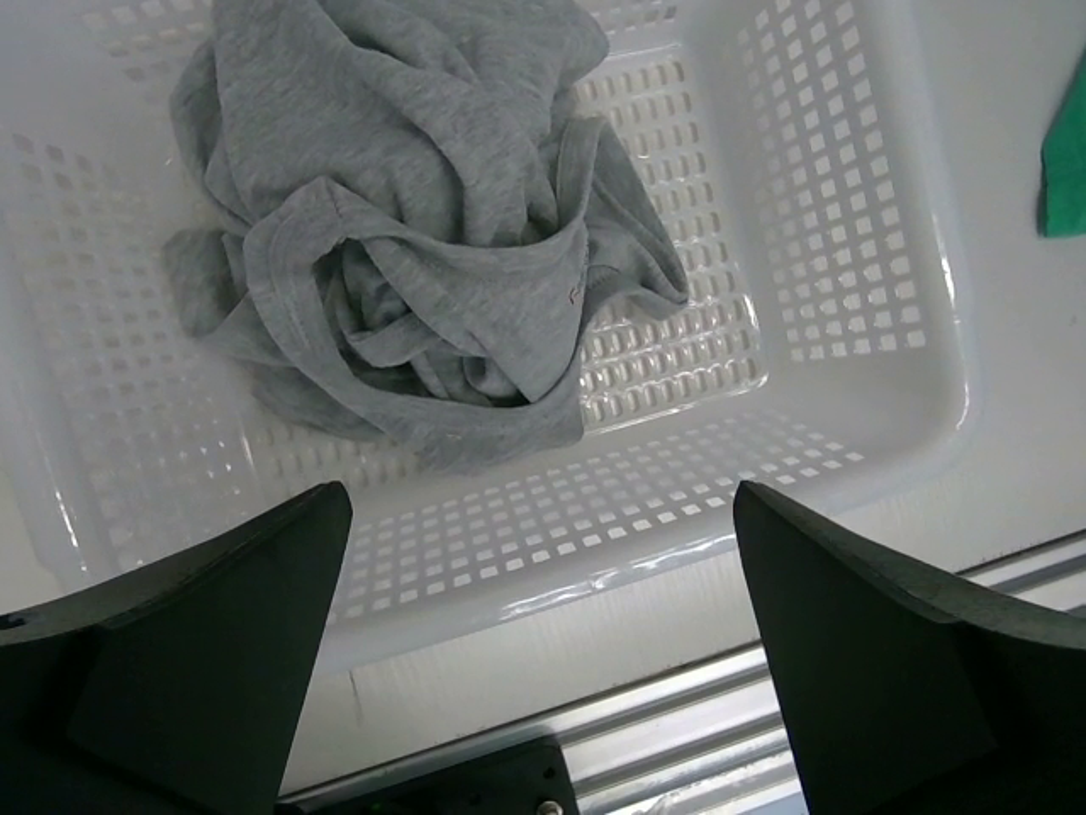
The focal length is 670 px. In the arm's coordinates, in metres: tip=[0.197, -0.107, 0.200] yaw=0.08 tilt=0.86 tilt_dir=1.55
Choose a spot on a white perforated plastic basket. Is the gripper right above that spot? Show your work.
White perforated plastic basket: at (774, 123)
Spot straight below the gripper: (506, 445)
Offset right in the image ≈ 0.126 m
Offset up in the image ≈ 0.149 m
Image right, in the arm's axes = (cos(yaw), sin(yaw)) = (cos(0.08), sin(0.08)) = (0.997, 0.080)
Image up, in the arm's axes = (-sin(yaw), cos(yaw)) = (-0.080, 0.997)
Move = offset right × image right + offset up × image up = 0.126 × (0.997, 0.080) + 0.149 × (-0.080, 0.997) = (0.114, 0.159) m
Goal = tip + move = (0.197, -0.107) + (0.114, 0.159) = (0.311, 0.052) m
Distance to move = √(0.114² + 0.159²) = 0.196 m
Lined up (within 0.02 m)? 0.196 ≥ 0.02, so no
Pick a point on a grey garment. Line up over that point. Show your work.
Grey garment: at (428, 236)
Spot straight below the gripper: (506, 445)
Offset right in the image ≈ -0.028 m
Offset up in the image ≈ 0.072 m
Image right, in the arm's axes = (cos(yaw), sin(yaw)) = (cos(0.08), sin(0.08)) = (0.997, 0.080)
Image up, in the arm's axes = (-sin(yaw), cos(yaw)) = (-0.080, 0.997)
Move = offset right × image right + offset up × image up = -0.028 × (0.997, 0.080) + 0.072 × (-0.080, 0.997) = (-0.034, 0.070) m
Goal = tip + move = (0.197, -0.107) + (-0.034, 0.070) = (0.163, -0.037) m
Distance to move = √((-0.034)² + 0.070²) = 0.078 m
Lined up before the move (within 0.02 m)? 0.078 ≥ 0.02, so no
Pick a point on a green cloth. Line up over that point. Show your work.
Green cloth: at (1058, 165)
Spot straight below the gripper: (506, 445)
Offset right in the image ≈ 0.310 m
Offset up in the image ≈ 0.150 m
Image right, in the arm's axes = (cos(yaw), sin(yaw)) = (cos(0.08), sin(0.08)) = (0.997, 0.080)
Image up, in the arm's axes = (-sin(yaw), cos(yaw)) = (-0.080, 0.997)
Move = offset right × image right + offset up × image up = 0.310 × (0.997, 0.080) + 0.150 × (-0.080, 0.997) = (0.297, 0.174) m
Goal = tip + move = (0.197, -0.107) + (0.297, 0.174) = (0.494, 0.067) m
Distance to move = √(0.297² + 0.174²) = 0.344 m
Lined up before the move (within 0.02 m)? 0.344 ≥ 0.02, so no
